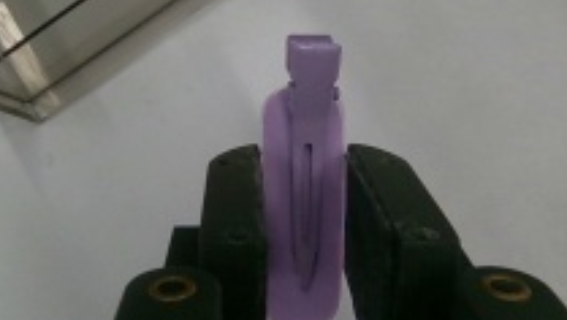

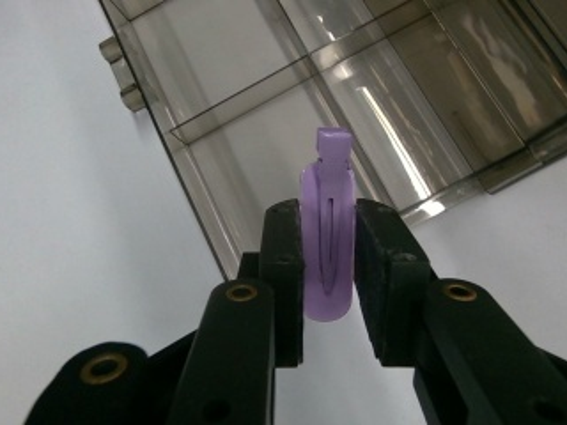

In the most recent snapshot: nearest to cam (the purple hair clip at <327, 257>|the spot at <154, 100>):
purple hair clip at <327, 257>
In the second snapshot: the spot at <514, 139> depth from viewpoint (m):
0.152
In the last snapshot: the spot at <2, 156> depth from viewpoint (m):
0.184
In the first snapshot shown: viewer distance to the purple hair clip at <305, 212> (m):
0.093
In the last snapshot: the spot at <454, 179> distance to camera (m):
0.153
